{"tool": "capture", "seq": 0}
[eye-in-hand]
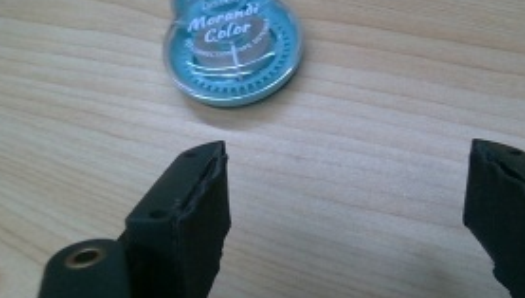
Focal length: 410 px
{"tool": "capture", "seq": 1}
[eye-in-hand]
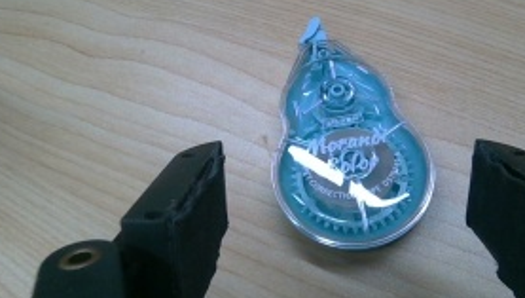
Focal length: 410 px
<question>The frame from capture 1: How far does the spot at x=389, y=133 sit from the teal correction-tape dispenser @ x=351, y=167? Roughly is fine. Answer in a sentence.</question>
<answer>The teal correction-tape dispenser @ x=351, y=167 and the spot at x=389, y=133 sit about 0.02 metres from each other.</answer>
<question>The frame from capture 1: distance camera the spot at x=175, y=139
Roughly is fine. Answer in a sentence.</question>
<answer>From the lens, the spot at x=175, y=139 is about 0.16 metres away.</answer>
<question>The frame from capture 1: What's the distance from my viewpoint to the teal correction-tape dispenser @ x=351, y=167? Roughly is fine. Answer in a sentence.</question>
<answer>The camera sees the teal correction-tape dispenser @ x=351, y=167 at a depth of 0.13 metres.</answer>
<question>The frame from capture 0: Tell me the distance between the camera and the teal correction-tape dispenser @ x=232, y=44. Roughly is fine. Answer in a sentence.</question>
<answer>The range from the camera to the teal correction-tape dispenser @ x=232, y=44 is 0.15 metres.</answer>
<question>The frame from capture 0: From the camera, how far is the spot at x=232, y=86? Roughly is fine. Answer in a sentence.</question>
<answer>The estimated depth of the spot at x=232, y=86 from the camera is 0.15 metres.</answer>
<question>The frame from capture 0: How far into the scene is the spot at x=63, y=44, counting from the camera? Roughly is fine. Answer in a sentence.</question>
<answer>Looking through the camera, the spot at x=63, y=44 is about 0.18 metres away.</answer>
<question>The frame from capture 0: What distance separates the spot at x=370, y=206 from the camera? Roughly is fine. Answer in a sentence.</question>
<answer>Along the camera's viewing axis, the spot at x=370, y=206 is 0.13 metres out.</answer>
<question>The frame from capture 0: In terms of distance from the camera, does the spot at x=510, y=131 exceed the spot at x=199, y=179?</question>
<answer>yes</answer>
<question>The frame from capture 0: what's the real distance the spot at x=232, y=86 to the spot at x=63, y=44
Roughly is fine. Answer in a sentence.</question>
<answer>Taking depth into account, the spot at x=232, y=86 and the spot at x=63, y=44 are 0.09 metres apart.</answer>
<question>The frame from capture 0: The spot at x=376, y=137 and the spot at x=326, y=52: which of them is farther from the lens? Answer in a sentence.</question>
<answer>Of the spot at x=376, y=137 and the spot at x=326, y=52, the one sitting further away is the spot at x=326, y=52.</answer>
